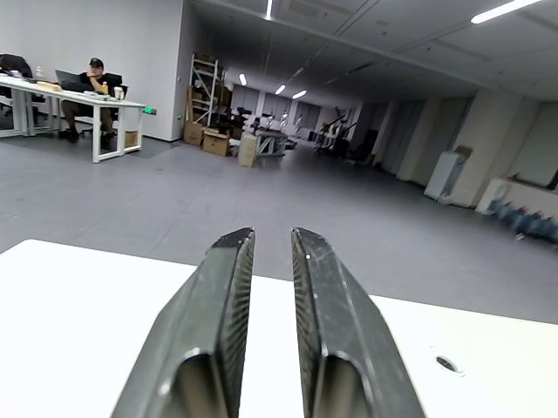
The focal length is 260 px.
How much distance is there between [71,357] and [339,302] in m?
0.345

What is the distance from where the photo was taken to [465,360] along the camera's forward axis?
1.387ft

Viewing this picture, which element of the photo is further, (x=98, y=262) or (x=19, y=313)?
(x=98, y=262)

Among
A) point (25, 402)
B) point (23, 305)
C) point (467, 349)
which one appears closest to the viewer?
point (25, 402)

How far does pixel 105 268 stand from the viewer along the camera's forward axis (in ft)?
1.369

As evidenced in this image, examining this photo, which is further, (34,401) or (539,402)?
(539,402)

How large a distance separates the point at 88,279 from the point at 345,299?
1.455ft

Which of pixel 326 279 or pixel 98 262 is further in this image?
pixel 98 262

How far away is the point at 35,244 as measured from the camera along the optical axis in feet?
1.400

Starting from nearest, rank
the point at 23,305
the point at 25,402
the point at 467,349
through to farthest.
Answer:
1. the point at 25,402
2. the point at 23,305
3. the point at 467,349

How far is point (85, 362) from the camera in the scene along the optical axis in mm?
280

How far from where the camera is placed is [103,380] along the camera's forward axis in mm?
268

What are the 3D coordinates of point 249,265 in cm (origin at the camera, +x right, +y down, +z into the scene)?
(-0.9, 1.3, 8.1)

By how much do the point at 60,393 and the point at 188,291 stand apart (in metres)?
0.299

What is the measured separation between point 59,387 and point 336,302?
325mm

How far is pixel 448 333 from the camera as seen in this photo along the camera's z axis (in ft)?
1.559

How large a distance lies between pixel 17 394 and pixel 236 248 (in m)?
0.317

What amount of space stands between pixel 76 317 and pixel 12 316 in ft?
0.215

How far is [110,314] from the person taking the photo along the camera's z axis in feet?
1.123

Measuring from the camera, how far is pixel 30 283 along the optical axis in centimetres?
35.5

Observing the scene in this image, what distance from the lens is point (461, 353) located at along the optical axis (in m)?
0.434

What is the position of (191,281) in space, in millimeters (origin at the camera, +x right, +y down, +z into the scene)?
(-22, 15, 66)

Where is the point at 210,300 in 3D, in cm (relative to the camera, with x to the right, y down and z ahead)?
(-1.5, 1.8, 6.0)
